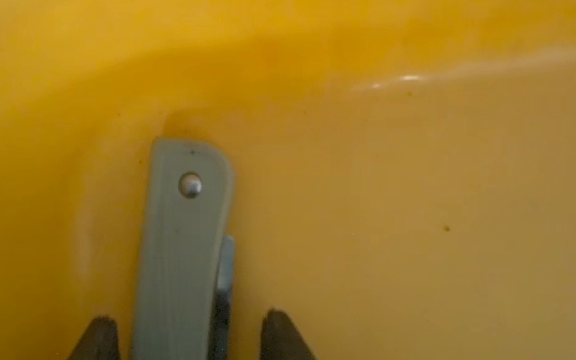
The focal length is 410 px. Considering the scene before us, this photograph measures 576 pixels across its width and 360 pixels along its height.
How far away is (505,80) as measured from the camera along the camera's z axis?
0.100 metres

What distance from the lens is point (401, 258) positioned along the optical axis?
0.104m

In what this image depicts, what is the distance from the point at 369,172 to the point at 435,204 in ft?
0.048

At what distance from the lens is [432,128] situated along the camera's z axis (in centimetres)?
10.2

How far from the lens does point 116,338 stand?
0.093 metres

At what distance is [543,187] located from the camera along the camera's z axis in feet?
0.341

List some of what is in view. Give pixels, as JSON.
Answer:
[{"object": "olive knife", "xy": [178, 253]}]

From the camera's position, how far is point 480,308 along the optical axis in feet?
0.343

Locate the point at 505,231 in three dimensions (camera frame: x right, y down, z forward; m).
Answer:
(0.044, 0.009, 0.104)

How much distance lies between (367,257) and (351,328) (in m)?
0.015

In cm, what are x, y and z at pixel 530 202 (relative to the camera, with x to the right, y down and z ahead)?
(4.9, 0.3, 10.4)

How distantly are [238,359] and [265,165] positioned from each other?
4.2 centimetres

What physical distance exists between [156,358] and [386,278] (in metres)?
0.052

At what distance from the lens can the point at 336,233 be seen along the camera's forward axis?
0.103m

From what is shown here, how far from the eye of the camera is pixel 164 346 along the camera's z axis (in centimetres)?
9.0
